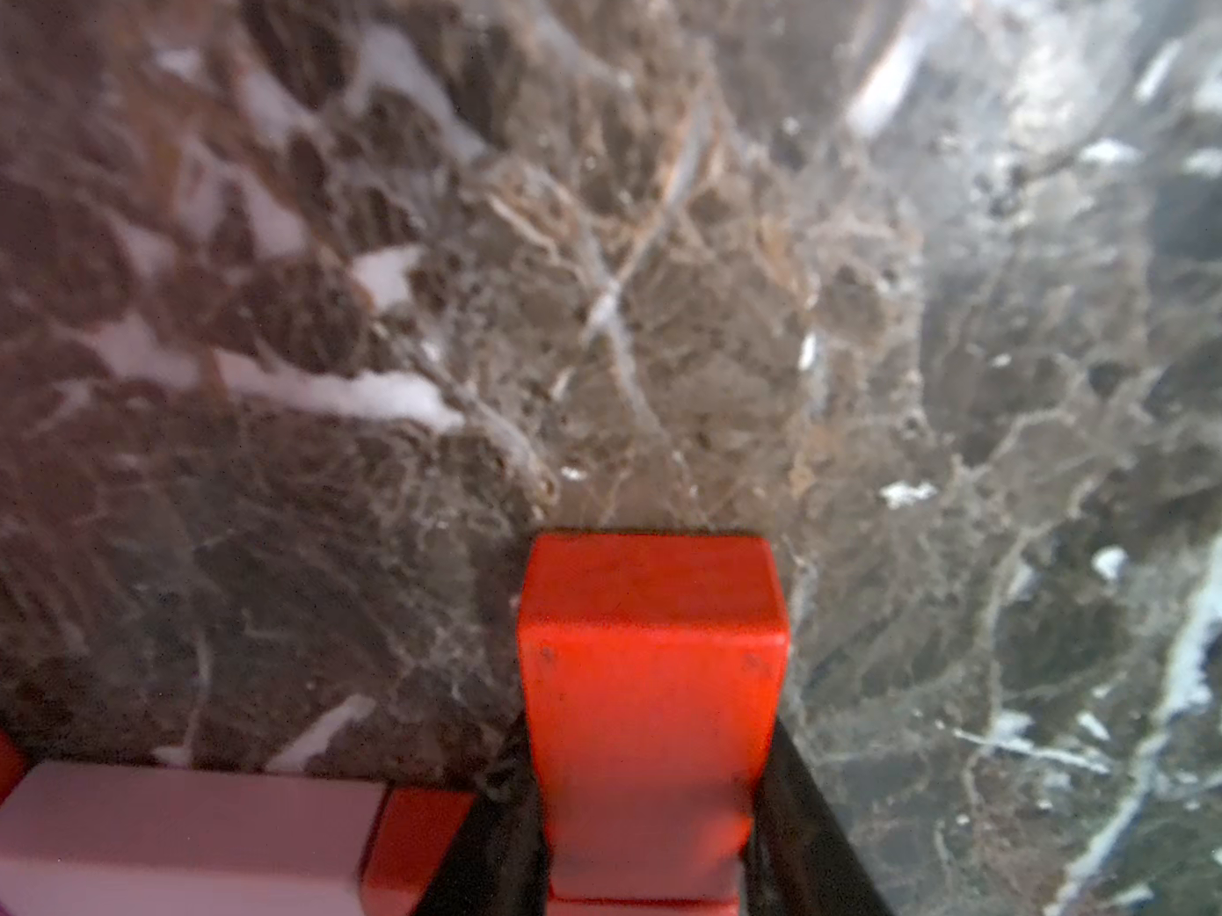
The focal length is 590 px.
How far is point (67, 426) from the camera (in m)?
0.068
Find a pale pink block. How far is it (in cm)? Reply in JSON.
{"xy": [120, 855], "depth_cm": 9.3}
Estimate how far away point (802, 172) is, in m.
0.053
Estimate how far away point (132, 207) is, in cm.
5.6
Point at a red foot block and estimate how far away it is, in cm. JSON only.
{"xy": [654, 640], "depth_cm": 6.2}
